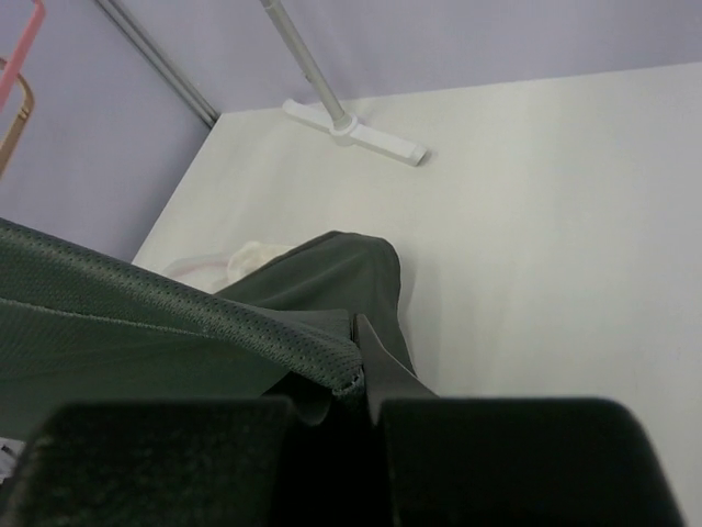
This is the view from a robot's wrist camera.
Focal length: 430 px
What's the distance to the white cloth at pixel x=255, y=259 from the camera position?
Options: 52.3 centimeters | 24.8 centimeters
52.3 centimeters

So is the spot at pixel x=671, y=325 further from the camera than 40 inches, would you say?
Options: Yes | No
No

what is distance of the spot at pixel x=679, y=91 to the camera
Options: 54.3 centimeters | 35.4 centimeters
54.3 centimeters

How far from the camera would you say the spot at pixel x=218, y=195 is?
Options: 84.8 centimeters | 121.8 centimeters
84.8 centimeters

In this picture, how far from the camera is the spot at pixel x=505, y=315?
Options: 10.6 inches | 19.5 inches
19.5 inches

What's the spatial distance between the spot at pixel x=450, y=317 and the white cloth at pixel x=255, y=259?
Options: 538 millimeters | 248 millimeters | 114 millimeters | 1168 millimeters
248 millimeters

